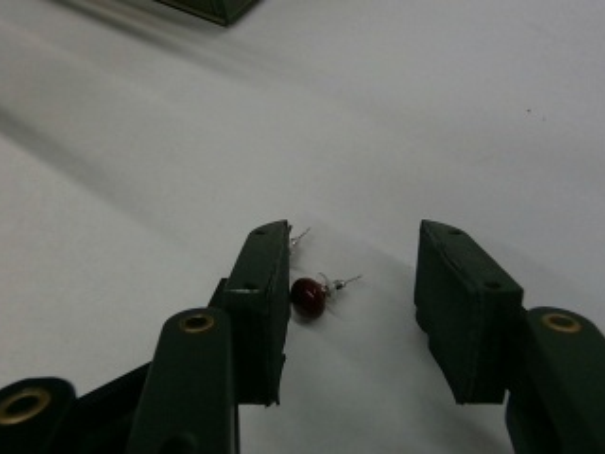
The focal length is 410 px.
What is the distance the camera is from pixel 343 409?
101mm

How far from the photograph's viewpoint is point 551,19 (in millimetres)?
168

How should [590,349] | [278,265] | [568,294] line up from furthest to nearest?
[568,294] > [278,265] > [590,349]

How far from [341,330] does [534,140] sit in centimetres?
9.3

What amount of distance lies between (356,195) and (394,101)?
1.79 inches

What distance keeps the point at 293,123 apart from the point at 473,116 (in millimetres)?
65

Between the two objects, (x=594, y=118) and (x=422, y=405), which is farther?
(x=594, y=118)

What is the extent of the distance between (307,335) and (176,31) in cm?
15.4

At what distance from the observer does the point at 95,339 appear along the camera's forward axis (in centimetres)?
11.8

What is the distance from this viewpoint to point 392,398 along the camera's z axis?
0.101m

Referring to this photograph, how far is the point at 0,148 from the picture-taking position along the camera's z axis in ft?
0.533

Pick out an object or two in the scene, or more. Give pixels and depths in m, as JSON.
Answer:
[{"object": "red earring", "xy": [309, 296], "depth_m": 0.110}]

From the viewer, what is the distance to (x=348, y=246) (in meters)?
0.124

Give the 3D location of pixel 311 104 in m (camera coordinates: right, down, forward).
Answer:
(0.003, -0.046, 0.157)

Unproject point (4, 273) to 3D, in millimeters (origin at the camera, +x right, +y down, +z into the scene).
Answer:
(-94, 15, 133)

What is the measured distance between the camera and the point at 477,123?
0.470 ft

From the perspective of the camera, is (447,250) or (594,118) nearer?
(447,250)

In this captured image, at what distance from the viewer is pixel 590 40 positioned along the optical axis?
0.522ft
